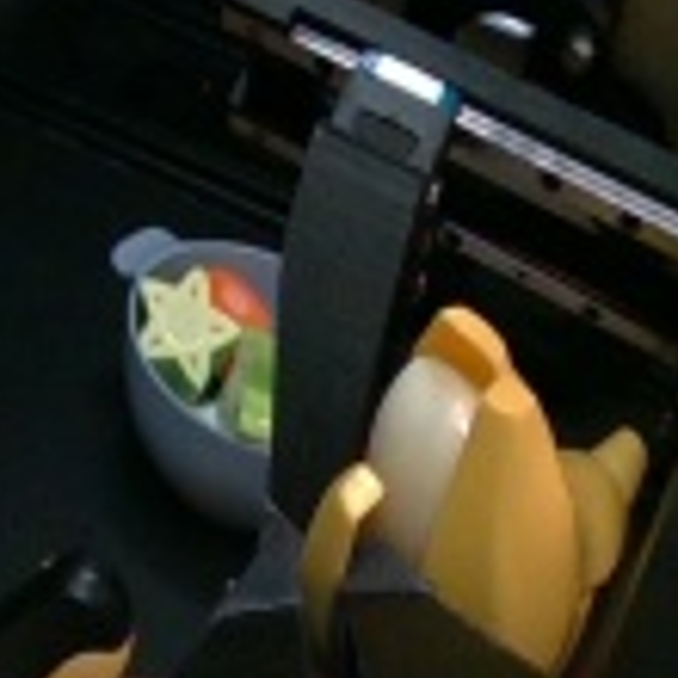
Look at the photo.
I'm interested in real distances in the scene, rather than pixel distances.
pixel (169, 329) distance from pixel (144, 15)	39.4 centimetres.
pixel (83, 594) depth value	18.2 centimetres.
measured distance pixel (52, 588) to pixel (83, 594)	0.7 centimetres.
depth at pixel (169, 329)	43.5 centimetres.
camera depth of pixel (52, 588)	18.3 centimetres.
pixel (144, 15) depth (from camera)	77.2 centimetres.
